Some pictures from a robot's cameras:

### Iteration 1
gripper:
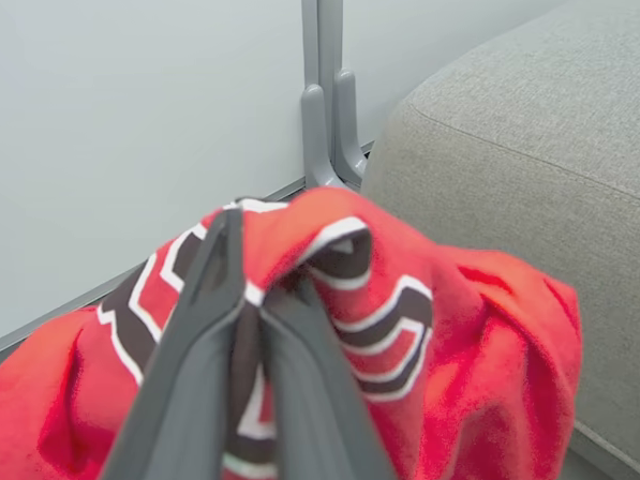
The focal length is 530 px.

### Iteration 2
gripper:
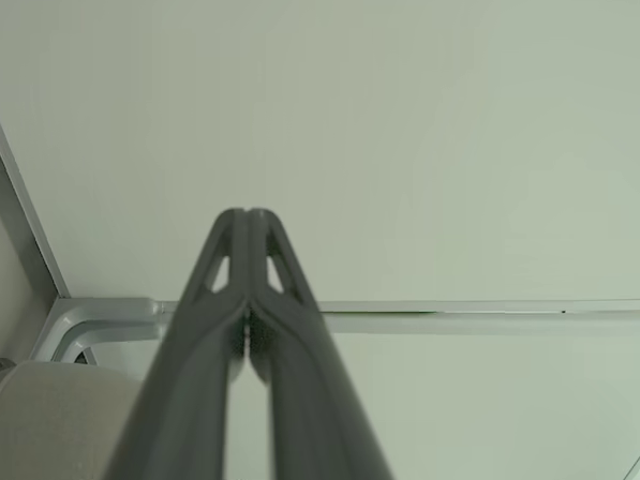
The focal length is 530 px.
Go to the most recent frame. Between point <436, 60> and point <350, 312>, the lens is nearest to point <436, 60>.
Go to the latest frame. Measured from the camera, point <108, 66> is 62.4 cm away.
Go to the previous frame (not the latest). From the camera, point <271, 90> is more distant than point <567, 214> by 29.0 cm.
